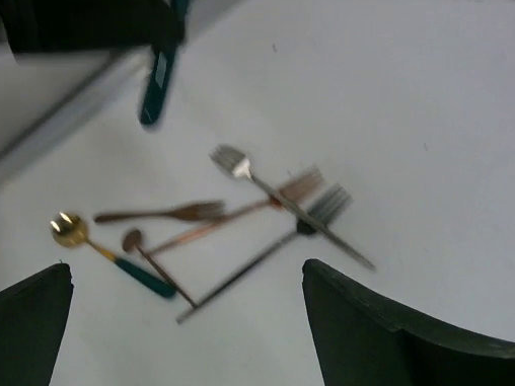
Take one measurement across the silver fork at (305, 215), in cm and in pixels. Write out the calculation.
Real size ≈ 21.6 cm
Opposite edges: (216, 148), (374, 267)
Size in the image = √((374 − 216)² + (267 − 148)²) = 198 px
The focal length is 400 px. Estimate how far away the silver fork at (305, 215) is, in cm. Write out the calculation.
Distance = focal length × real size / size in the image = 400 × 21.6 / 198 = 43.6 cm
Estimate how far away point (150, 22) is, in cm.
18.7
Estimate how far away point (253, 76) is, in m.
0.50
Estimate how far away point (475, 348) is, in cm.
6.6
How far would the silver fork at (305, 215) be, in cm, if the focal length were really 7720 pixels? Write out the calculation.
Distance = focal length × real size / size in the image = 7720 × 21.6 / 198 = 842.2 cm
